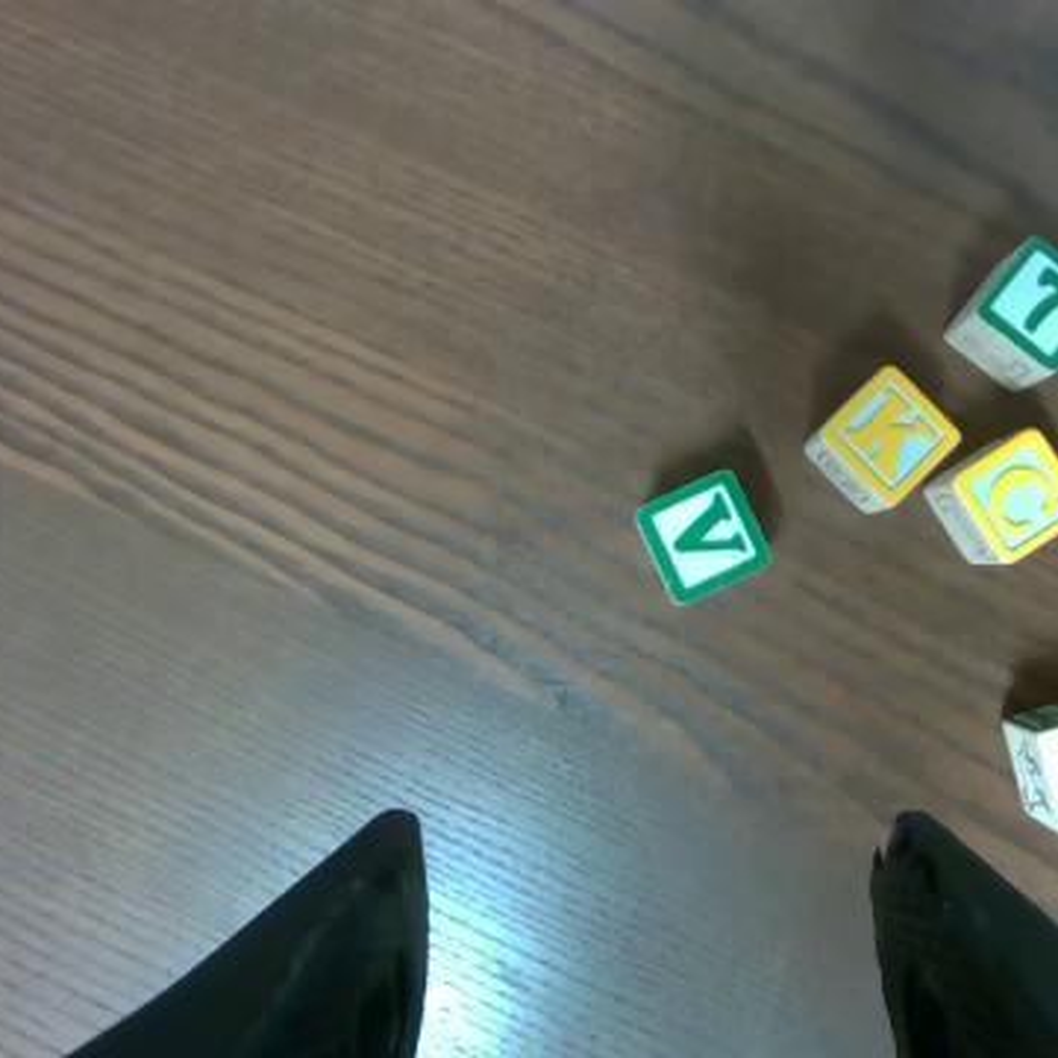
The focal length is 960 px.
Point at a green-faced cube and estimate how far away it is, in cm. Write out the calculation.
Location: (700, 527)
Endpoints: (653, 560), (751, 514)
Size in the image = √((751 - 653)² + (560 - 514)²) = 108 px
Real size ≈ 3.1 cm
Distance = focal length · real size / size in the image = 960 · 3.1 / 108 = 27.6 cm
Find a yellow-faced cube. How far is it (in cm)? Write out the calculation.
Location: (1006, 498)
Endpoints: (977, 454), (1035, 547)
Size in the image = √((1035 - 977)² + (547 - 454)²) = 110 px
Real size ≈ 3.1 cm
Distance = focal length · real size / size in the image = 960 · 3.1 / 110 = 27.1 cm
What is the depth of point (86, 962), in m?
0.29
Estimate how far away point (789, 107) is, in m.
0.31
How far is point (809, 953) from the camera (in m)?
0.29
